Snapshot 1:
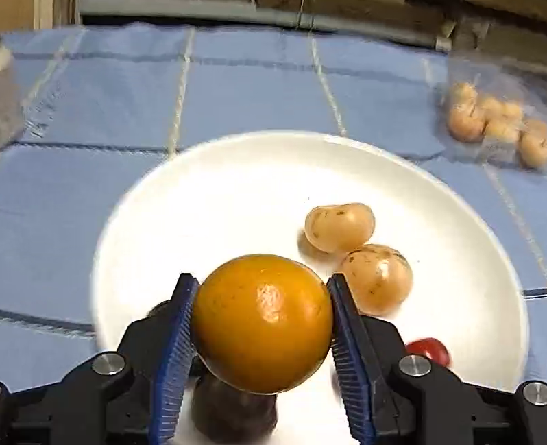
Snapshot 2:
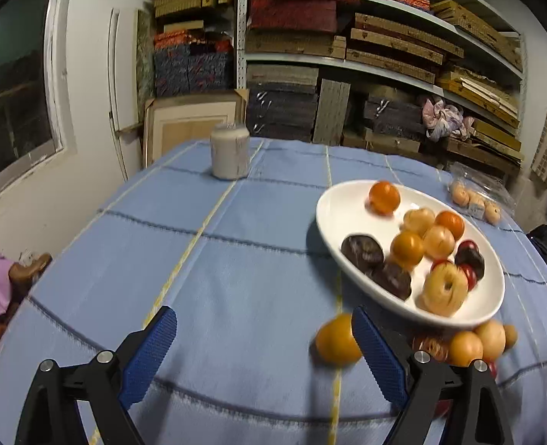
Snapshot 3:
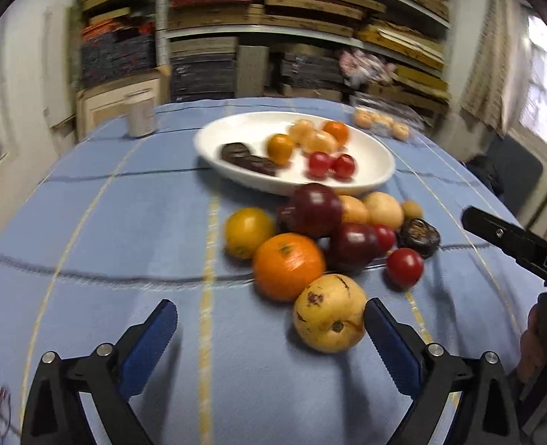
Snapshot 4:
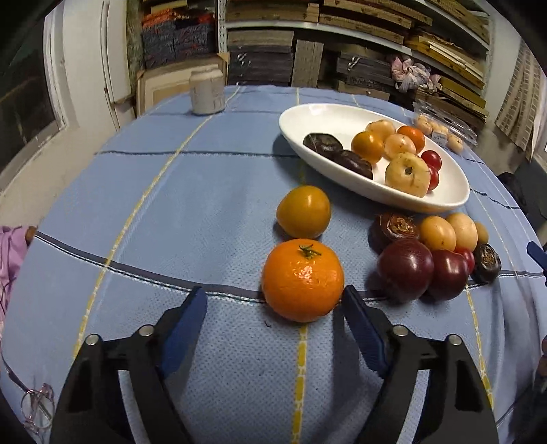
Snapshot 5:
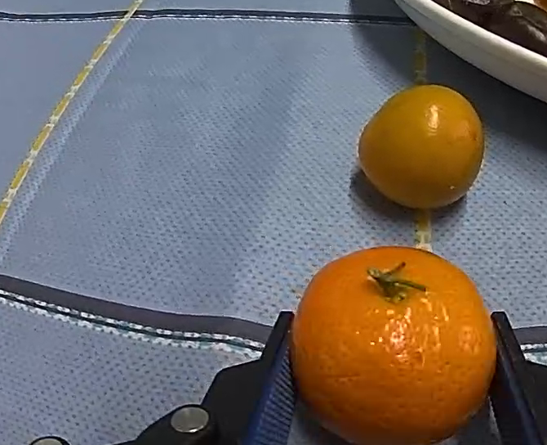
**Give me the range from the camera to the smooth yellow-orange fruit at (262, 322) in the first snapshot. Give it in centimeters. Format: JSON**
{"answer_cm": 9.9}

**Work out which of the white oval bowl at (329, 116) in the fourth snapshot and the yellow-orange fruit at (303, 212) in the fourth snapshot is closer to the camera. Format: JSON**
{"answer": "yellow-orange fruit"}

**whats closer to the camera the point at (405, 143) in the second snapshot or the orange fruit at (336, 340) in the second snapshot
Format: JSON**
{"answer": "orange fruit at (336, 340) in the second snapshot"}

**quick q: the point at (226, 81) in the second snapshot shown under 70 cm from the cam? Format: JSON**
{"answer": false}

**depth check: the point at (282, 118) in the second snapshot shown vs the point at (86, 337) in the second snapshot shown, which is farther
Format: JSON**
{"answer": "point at (282, 118) in the second snapshot shown"}

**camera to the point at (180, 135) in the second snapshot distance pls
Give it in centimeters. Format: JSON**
{"answer_cm": 122.7}

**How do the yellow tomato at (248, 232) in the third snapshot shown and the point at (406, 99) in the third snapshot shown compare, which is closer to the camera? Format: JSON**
{"answer": "yellow tomato at (248, 232) in the third snapshot shown"}

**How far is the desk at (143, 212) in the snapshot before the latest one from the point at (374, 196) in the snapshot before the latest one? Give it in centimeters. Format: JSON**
{"answer_cm": 20.3}

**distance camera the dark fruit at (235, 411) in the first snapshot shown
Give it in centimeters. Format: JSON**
{"answer_cm": 17.3}

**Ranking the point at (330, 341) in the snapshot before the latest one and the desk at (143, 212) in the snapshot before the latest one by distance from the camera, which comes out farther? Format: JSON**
{"answer": "desk at (143, 212) in the snapshot before the latest one"}

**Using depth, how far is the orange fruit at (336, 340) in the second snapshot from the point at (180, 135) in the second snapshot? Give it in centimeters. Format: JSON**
{"answer_cm": 136.3}

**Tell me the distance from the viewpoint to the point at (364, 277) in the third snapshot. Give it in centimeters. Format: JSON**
{"answer_cm": 17.2}

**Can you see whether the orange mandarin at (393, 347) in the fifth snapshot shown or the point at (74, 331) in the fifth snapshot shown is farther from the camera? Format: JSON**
{"answer": "point at (74, 331) in the fifth snapshot shown"}

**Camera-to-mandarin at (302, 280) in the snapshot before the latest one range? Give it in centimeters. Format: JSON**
{"answer_cm": 9.8}

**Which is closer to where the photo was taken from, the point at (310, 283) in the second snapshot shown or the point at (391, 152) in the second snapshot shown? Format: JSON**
{"answer": "point at (310, 283) in the second snapshot shown"}

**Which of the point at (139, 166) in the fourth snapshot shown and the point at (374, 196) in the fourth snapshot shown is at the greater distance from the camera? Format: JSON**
{"answer": "point at (139, 166) in the fourth snapshot shown"}

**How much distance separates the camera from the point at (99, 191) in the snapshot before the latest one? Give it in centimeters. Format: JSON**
{"answer_cm": 18.1}

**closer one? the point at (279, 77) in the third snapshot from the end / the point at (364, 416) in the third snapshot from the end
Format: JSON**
{"answer": "point at (364, 416) in the third snapshot from the end"}

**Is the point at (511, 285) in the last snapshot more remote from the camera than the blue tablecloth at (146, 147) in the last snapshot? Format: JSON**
{"answer": false}

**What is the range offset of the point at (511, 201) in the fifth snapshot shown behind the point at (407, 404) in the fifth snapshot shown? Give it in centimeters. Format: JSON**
{"answer_cm": 6.6}

